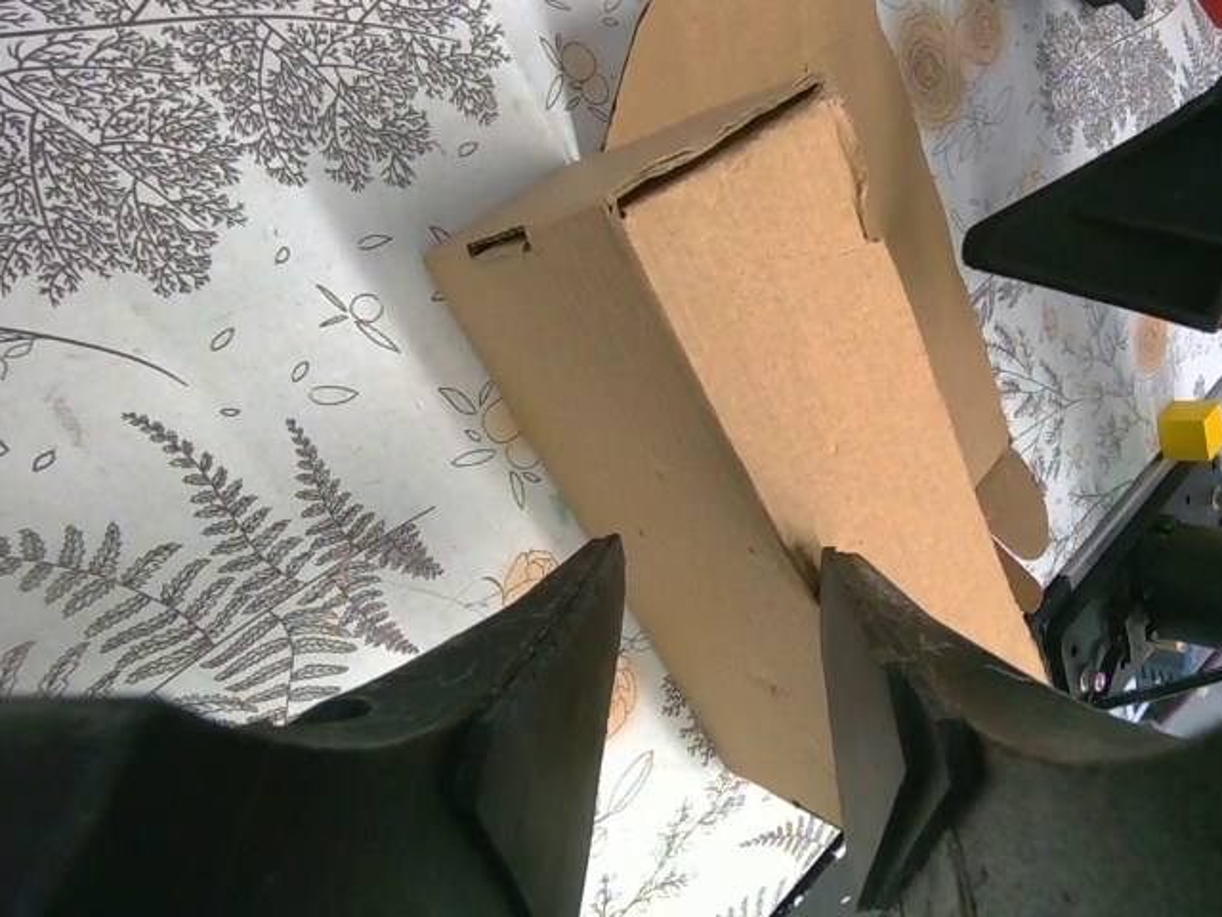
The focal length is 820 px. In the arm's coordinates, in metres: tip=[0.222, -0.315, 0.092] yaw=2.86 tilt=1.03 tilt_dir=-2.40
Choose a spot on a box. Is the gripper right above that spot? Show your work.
Box: pixel (678, 295)
Going straight down, the gripper lands at: (517, 526)
Offset right in the image ≈ -0.016 m, after correcting for the viewing angle (in raw pixels, the point is right of the landing spot)
Offset up in the image ≈ 0.047 m
Image right, in the arm's axes = (cos(yaw), sin(yaw)) = (cos(2.86), sin(2.86)) = (-0.961, 0.278)
Image up, in the arm's axes = (-sin(yaw), cos(yaw)) = (-0.278, -0.961)
Move = offset right × image right + offset up × image up = -0.016 × (-0.961, 0.278) + 0.047 × (-0.278, -0.961) = (0.002, -0.050) m
New position = tip + move = (0.222, -0.315) + (0.002, -0.050) = (0.224, -0.365) m
Distance to move = √(0.002² + (-0.050)²) = 0.050 m
Lined up (within 0.02 m)? 0.050 ≥ 0.02, so no
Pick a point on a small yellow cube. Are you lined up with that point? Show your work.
Small yellow cube: pixel (1194, 419)
Going straight down, the gripper lands at: (517, 526)
Offset right in the image ≈ 0.387 m
Offset up in the image ≈ 0.031 m
Image right, in the arm's axes = (cos(yaw), sin(yaw)) = (cos(2.86), sin(2.86)) = (-0.961, 0.278)
Image up, in the arm's axes = (-sin(yaw), cos(yaw)) = (-0.278, -0.961)
Move = offset right × image right + offset up × image up = 0.387 × (-0.961, 0.278) + 0.031 × (-0.278, -0.961) = (-0.381, 0.078) m
New position = tip + move = (0.222, -0.315) + (-0.381, 0.078) = (-0.159, -0.237) m
Distance to move = √((-0.381)² + 0.078²) = 0.389 m
Lined up (within 0.02 m)? 0.389 ≥ 0.02, so no
